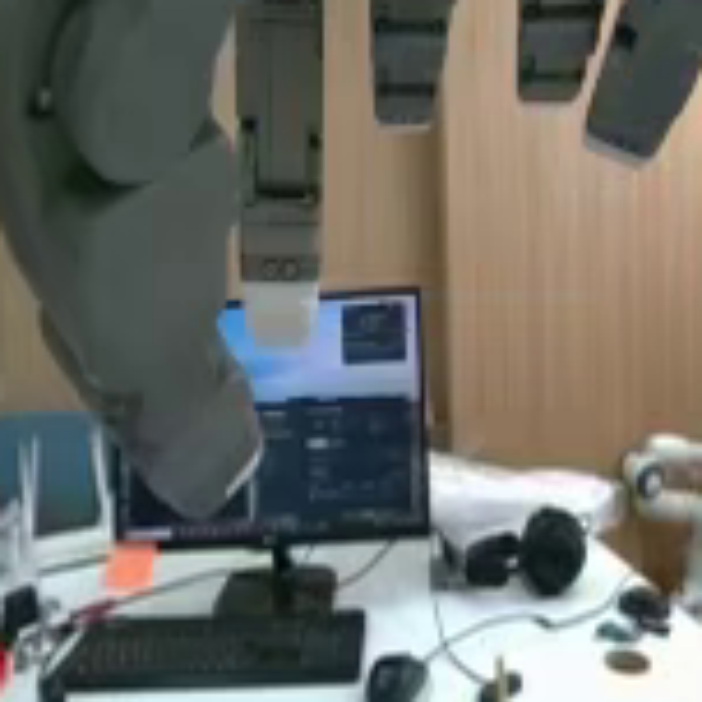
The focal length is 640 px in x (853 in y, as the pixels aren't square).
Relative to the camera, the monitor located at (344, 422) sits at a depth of 4 feet.
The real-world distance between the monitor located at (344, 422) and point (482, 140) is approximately 6 feet.
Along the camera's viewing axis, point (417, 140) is 9 feet out.
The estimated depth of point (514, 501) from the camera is 4 feet.
